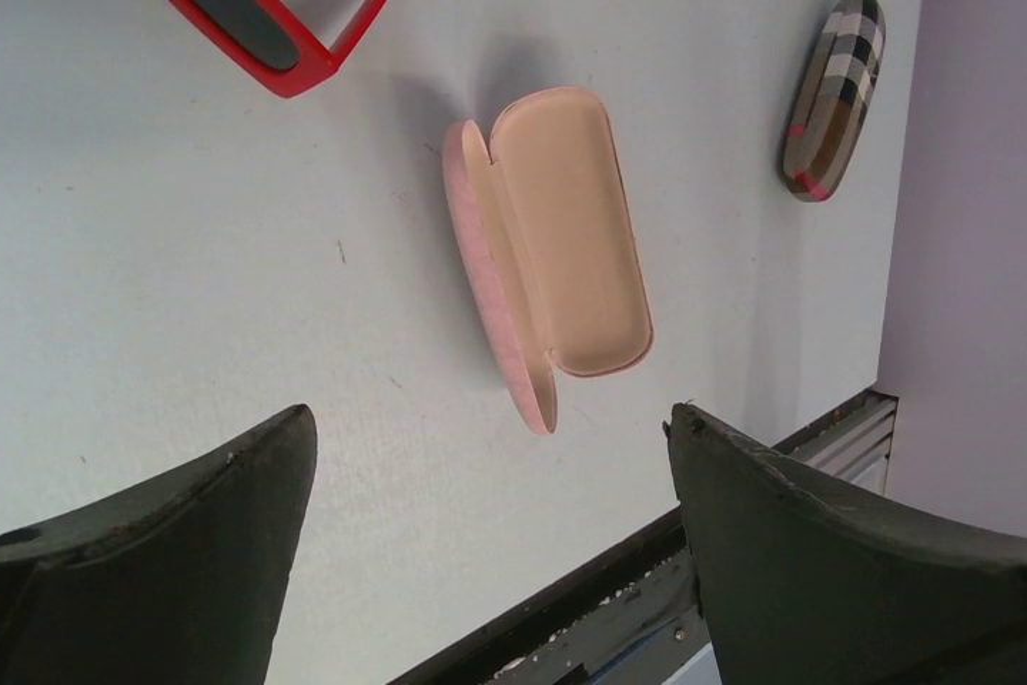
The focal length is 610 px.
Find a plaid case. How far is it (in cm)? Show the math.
Location: (845, 60)
Opposite edges: (802, 88), (865, 109)
Size in the image = √((865 − 802)² + (109 − 88)²) = 66 px
True size ≈ 5.2 cm
Depth = focal length × true size ÷ size in the image = 610 × 5.2 ÷ 66 = 48.1 cm
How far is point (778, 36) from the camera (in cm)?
45.4
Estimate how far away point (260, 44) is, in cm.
21.7
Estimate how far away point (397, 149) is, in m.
0.280
